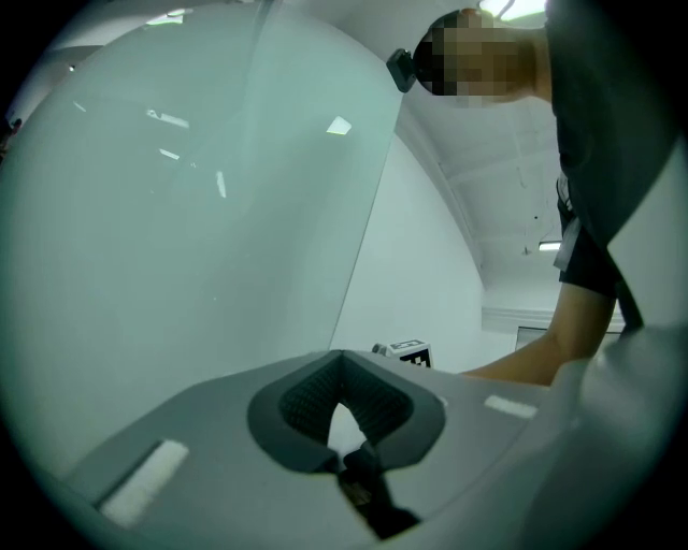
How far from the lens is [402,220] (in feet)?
2.743

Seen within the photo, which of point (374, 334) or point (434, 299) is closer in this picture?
point (374, 334)

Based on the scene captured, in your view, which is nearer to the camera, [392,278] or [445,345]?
[392,278]

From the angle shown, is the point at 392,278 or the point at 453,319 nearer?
the point at 392,278

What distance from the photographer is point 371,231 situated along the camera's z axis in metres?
0.714

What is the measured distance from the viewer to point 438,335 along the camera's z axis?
1023mm

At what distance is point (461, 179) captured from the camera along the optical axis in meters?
1.454

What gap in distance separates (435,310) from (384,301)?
0.521 meters

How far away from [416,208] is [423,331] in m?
0.764

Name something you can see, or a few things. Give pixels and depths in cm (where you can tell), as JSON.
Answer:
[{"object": "white wall", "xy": [430, 269], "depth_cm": 97.6}, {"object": "marker cube", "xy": [404, 349]}, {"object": "frosted glass door", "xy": [183, 214]}]

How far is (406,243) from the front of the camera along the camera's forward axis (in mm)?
850

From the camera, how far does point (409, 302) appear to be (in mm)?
847

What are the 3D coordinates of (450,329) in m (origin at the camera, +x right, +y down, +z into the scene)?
(0.878, 0.455, 1.150)

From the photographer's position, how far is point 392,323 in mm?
773

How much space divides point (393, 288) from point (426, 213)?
60.0 centimetres

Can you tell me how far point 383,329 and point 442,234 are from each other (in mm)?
864

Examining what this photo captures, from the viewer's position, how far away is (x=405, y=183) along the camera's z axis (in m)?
0.876

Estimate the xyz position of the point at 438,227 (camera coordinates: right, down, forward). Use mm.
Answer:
(689, -342, 1063)
